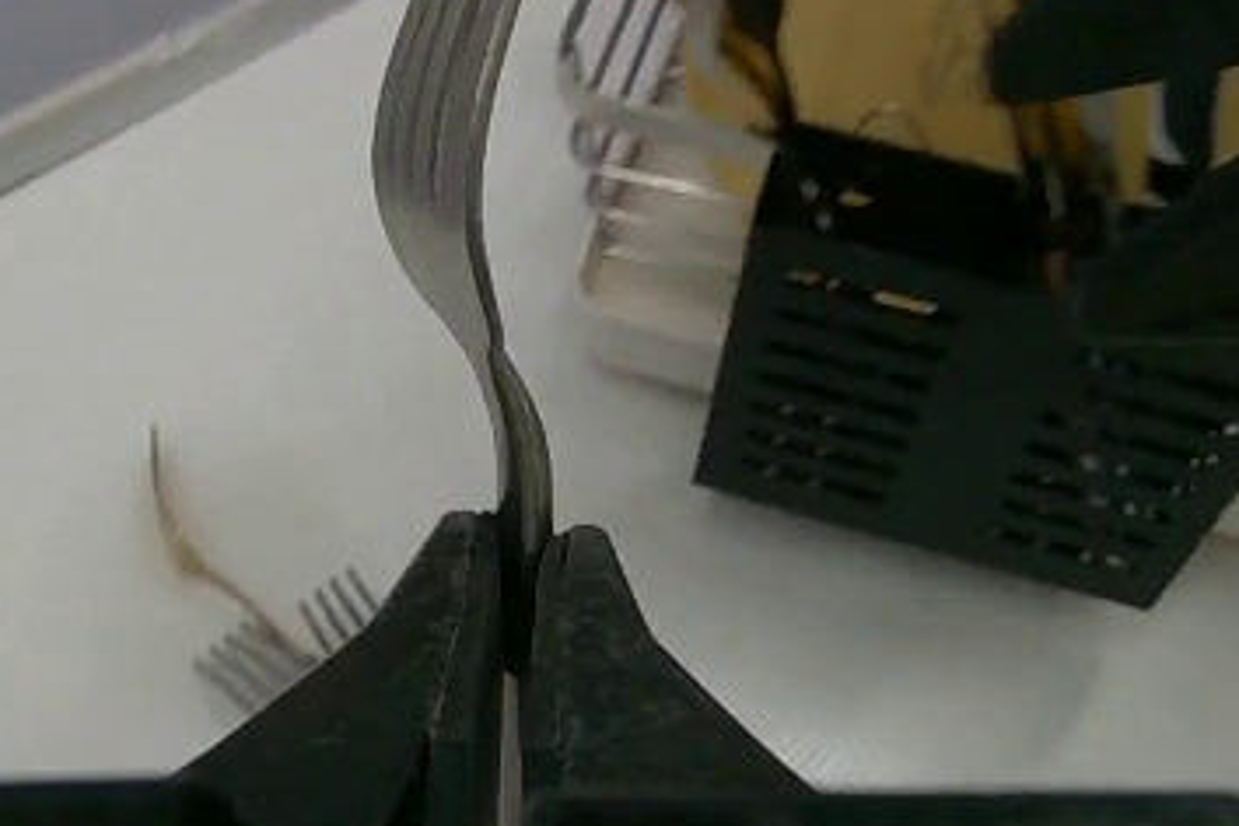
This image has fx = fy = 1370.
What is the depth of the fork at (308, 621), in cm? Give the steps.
Physical size ≈ 5.7 cm
Edge pixels: (221, 687), (361, 582)
Size in pixels = sqrt((361 - 221)^2 + (687 - 582)^2) = 175 px
Depth = focal length * physical size / size in pixels = 1370 * 5.7 / 175 = 44.6 cm
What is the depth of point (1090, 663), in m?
0.464
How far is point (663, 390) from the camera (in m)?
0.519
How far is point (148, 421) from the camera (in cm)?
50.0
